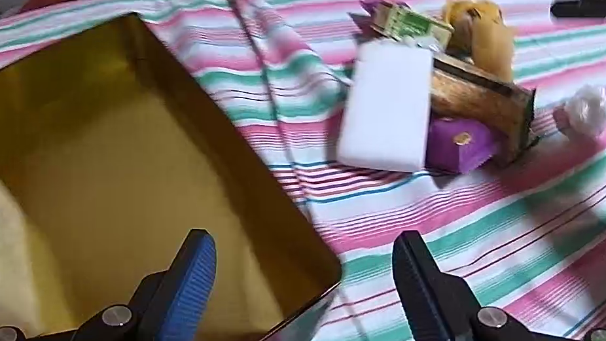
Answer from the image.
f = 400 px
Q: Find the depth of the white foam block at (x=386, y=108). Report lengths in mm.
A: 273 mm
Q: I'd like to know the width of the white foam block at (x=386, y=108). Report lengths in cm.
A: 5.8 cm
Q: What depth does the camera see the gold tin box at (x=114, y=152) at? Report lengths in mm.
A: 273 mm
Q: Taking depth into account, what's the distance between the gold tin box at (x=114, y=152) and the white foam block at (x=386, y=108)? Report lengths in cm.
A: 19.8 cm
